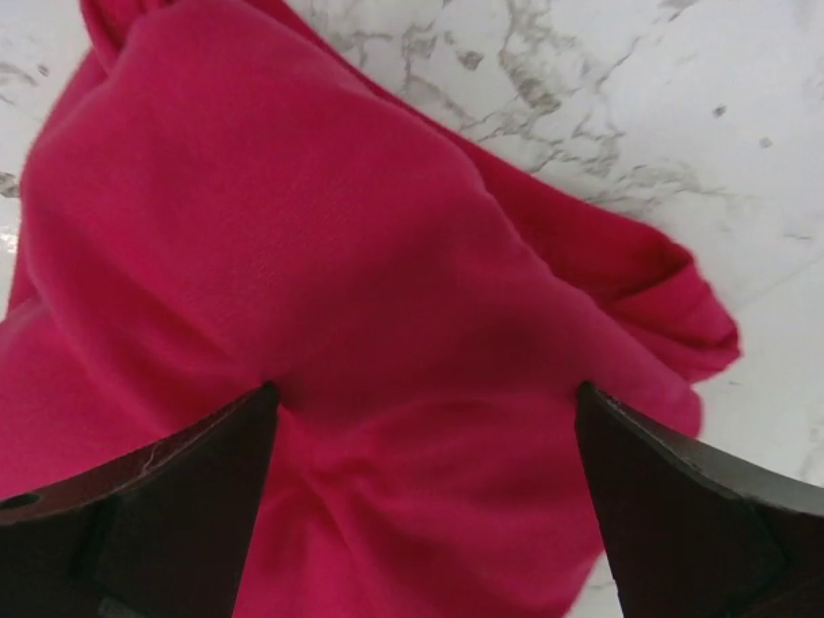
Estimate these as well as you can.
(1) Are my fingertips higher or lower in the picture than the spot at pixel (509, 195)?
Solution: Lower.
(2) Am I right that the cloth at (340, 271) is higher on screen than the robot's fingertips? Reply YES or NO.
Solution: YES.
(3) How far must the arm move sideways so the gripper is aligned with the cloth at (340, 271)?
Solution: Left 21 mm.
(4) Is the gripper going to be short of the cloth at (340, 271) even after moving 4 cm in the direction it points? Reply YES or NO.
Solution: NO.
